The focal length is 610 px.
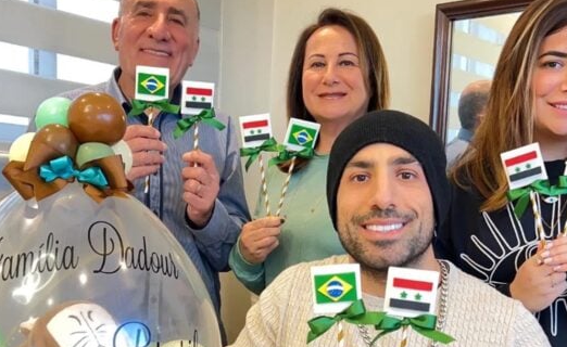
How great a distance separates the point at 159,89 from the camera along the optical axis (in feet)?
4.31

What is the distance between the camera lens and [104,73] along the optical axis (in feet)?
6.33

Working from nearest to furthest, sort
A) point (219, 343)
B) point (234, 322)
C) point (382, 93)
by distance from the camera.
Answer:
point (219, 343) < point (382, 93) < point (234, 322)

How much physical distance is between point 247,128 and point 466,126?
854 mm

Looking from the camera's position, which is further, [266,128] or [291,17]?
[291,17]

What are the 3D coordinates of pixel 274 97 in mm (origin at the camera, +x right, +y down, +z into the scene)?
(-37, -310, 2503)

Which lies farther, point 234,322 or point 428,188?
point 234,322

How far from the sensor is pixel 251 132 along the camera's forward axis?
4.63 ft

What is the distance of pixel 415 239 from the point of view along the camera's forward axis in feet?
3.26

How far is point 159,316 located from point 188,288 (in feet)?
0.23

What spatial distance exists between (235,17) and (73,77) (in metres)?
0.75

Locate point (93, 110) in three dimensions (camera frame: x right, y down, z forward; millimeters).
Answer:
(-219, -73, 712)

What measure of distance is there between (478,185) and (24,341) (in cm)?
94

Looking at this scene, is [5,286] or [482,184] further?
[482,184]

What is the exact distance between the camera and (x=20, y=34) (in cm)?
167

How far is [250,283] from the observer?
1507 mm

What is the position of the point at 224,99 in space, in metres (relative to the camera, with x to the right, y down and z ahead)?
(-0.22, -0.28, 2.33)

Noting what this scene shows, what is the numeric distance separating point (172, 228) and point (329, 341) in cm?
58

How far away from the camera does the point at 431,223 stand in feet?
3.36

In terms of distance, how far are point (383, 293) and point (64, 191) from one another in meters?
0.56

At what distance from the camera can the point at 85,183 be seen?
0.71 meters

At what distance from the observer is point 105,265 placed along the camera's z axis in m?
0.69

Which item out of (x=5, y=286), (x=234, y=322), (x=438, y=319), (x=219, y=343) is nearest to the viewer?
(x=5, y=286)
